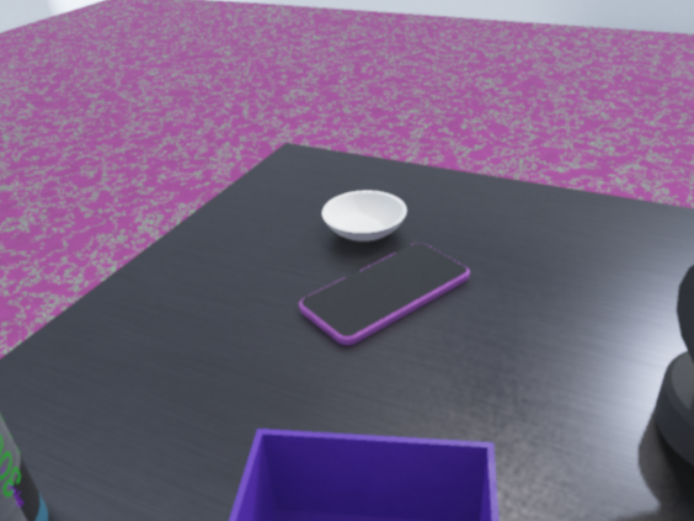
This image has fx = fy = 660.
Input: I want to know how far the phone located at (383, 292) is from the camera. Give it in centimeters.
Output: 54.7 centimeters.
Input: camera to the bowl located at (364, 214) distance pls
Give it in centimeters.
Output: 66.4 centimeters.
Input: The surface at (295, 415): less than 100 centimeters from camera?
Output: Yes.
